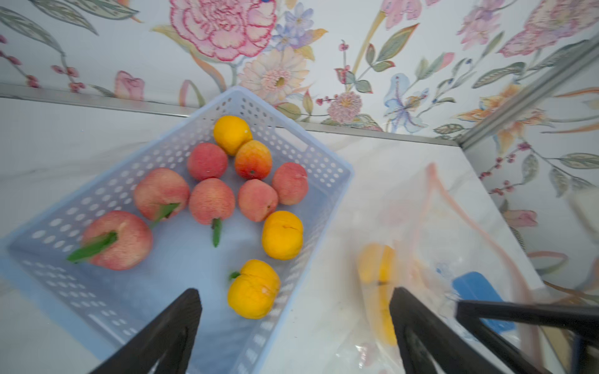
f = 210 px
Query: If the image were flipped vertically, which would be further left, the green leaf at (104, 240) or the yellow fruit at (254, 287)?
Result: The green leaf.
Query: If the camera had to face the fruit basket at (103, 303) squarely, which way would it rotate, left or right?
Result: Left.
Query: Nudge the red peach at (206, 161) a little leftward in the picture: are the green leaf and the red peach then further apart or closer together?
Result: Closer together.
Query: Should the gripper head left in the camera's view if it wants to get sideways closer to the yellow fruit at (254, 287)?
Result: Yes.
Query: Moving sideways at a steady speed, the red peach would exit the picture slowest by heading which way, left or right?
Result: Right.
